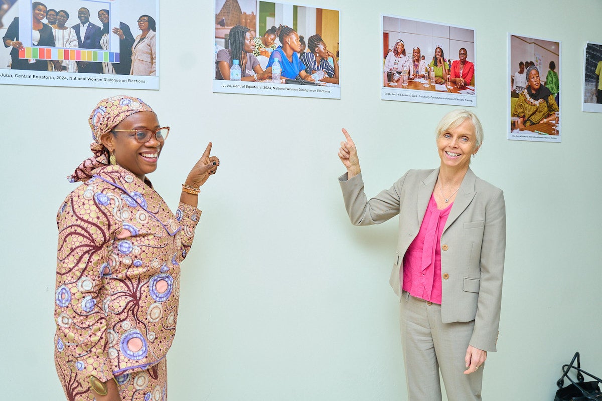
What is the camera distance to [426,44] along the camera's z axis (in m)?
2.51

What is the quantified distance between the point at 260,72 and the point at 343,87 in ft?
1.46

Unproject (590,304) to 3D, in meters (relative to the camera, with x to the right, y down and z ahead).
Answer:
(1.84, 0.66, 2.90)

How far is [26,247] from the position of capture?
1.91 metres

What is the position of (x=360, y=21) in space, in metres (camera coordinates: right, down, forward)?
(0.31, -0.93, 2.37)

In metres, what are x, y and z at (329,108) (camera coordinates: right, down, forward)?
(0.14, -0.47, 2.32)

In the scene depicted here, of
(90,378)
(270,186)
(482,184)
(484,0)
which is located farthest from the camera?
(484,0)

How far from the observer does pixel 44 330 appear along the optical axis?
1.94 metres

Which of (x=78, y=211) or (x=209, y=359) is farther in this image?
(x=209, y=359)

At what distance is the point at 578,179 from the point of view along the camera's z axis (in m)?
2.88

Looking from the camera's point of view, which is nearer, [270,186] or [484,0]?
[270,186]

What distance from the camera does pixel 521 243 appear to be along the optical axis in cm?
274

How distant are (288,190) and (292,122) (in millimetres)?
338

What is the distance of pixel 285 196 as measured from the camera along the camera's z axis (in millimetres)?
2268

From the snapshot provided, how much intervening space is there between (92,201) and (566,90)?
2823 mm

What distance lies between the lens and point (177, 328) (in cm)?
210

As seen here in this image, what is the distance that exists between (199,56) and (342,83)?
72 centimetres

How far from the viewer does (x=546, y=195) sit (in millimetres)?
2797

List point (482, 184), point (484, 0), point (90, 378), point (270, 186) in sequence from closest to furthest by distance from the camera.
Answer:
point (90, 378) < point (482, 184) < point (270, 186) < point (484, 0)

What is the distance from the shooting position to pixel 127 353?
51.6 inches

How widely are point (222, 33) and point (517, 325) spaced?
92.0 inches

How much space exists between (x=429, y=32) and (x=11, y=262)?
2.33 m
